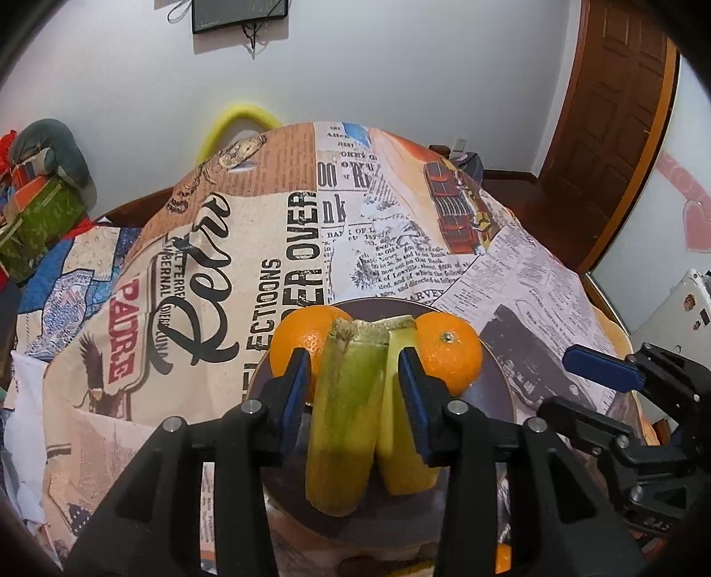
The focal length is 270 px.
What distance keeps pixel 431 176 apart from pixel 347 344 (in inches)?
16.32

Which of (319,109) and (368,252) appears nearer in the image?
(368,252)

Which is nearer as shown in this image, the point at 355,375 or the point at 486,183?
the point at 355,375

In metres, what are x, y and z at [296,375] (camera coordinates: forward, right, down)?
(0.098, -0.023, 0.034)

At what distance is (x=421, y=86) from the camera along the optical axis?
1124mm

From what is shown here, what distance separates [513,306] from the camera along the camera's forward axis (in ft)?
0.812

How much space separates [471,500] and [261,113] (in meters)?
1.348

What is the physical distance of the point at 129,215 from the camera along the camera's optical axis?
56.7cm

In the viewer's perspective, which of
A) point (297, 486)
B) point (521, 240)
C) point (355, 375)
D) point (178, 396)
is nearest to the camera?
point (355, 375)

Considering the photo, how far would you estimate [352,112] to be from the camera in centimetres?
115.6

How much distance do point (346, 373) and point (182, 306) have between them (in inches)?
8.77

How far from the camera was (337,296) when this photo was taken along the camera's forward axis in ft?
0.886

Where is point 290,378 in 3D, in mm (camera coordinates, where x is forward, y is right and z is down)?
(95, -24, 34)

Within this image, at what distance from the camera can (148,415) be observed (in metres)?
0.148

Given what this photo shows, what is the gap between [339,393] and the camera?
0.111m

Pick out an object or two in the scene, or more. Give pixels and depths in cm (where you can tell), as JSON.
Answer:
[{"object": "dark round plate", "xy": [498, 391], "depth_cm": 17.9}, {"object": "newspaper-print cloth", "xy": [267, 249], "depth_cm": 32.4}, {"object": "wooden door", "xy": [622, 116]}]

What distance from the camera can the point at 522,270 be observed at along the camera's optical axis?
294mm

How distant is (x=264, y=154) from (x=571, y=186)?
6.925 ft
